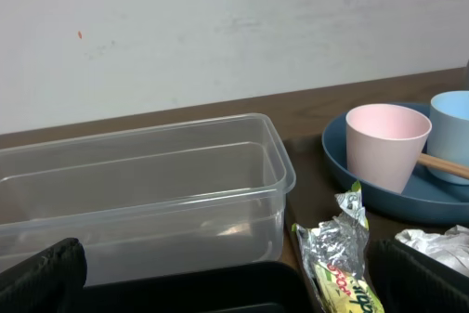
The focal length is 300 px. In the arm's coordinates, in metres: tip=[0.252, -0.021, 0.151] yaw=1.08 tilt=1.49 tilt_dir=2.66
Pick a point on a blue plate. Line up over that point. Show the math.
Blue plate: pixel (434, 202)
Going straight down, the gripper lands: below the picture
Offset right in the picture ~ 0.165 m
Offset up in the picture ~ 0.126 m
Picture right, in the arm's axes = (cos(yaw), sin(yaw)) = (cos(1.08), sin(1.08)) = (0.471, 0.882)
Picture up, in the arm's axes = (-sin(yaw), cos(yaw)) = (-0.882, 0.471)
Move = offset right * picture right + offset up * picture up = 0.165 * (0.471, 0.882) + 0.126 * (-0.882, 0.471) = (-0.033, 0.205) m
Target = tip + move = (0.252, -0.021) + (-0.033, 0.205) = (0.219, 0.184) m
Distance to move = sqrt((-0.033)**2 + 0.205**2) = 0.208 m
Lined up already (within 0.02 m)? 0.208 >= 0.02, so no
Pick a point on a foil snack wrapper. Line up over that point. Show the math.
Foil snack wrapper: pixel (332, 242)
Going straight down, the gripper lands: below the picture
Offset right in the picture ~ 0.082 m
Offset up in the picture ~ 0.120 m
Picture right, in the arm's axes = (cos(yaw), sin(yaw)) = (cos(1.08), sin(1.08)) = (0.471, 0.882)
Picture up, in the arm's axes = (-sin(yaw), cos(yaw)) = (-0.882, 0.471)
Move = offset right * picture right + offset up * picture up = 0.082 * (0.471, 0.882) + 0.120 * (-0.882, 0.471) = (-0.067, 0.129) m
Target = tip + move = (0.252, -0.021) + (-0.067, 0.129) = (0.185, 0.108) m
Distance to move = sqrt((-0.067)**2 + 0.129**2) = 0.145 m
Lined up already (within 0.02 m)? 0.145 >= 0.02, so no
